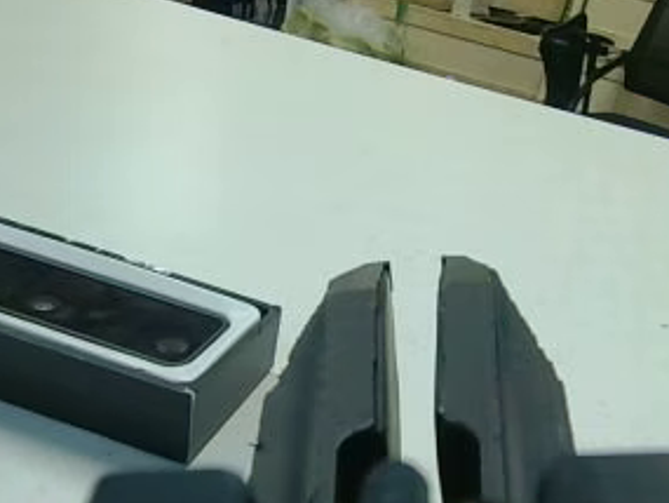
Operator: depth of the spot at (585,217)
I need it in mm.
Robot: Around 382 millimeters.
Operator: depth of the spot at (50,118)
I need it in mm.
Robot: Around 383 millimeters.
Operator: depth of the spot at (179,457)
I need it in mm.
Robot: Around 166 millimeters.
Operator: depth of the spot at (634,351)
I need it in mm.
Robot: Around 251 millimeters.
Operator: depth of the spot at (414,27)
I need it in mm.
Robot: Around 2815 millimeters.
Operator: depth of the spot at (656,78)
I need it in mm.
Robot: Around 2382 millimeters.
